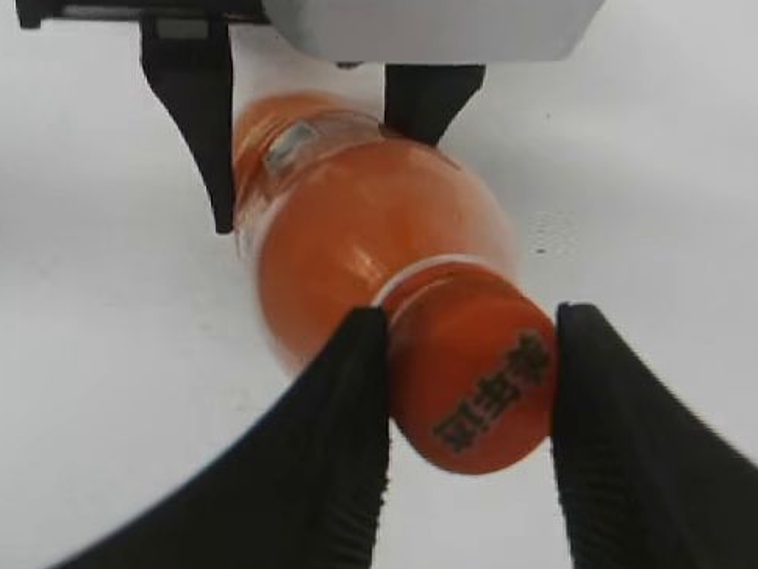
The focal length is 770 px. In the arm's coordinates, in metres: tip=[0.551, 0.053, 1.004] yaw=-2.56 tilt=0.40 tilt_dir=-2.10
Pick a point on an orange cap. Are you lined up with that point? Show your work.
Orange cap: at (480, 385)
Going straight down, the gripper lands at: (474, 367)
Gap right in the image ≈ -0.002 m
Gap up in the image ≈ 0.001 m
Image right, in the arm's axes = (cos(yaw), sin(yaw)) = (cos(-2.56), sin(-2.56)) = (-0.836, -0.549)
Image up, in the arm's axes = (-sin(yaw), cos(yaw)) = (0.549, -0.836)
Move = gap right × image right + gap up × image up = -0.002 × (-0.836, -0.549) + 0.001 × (0.549, -0.836) = (0.002, 0.000) m
Goal = tip + move = (0.551, 0.053) + (0.002, 0.000) = (0.553, 0.053) m
Distance to move = √(0.002² + 0.000²) = 0.002 m
Lined up (within 0.02 m)? 0.002 < 0.02, so yes
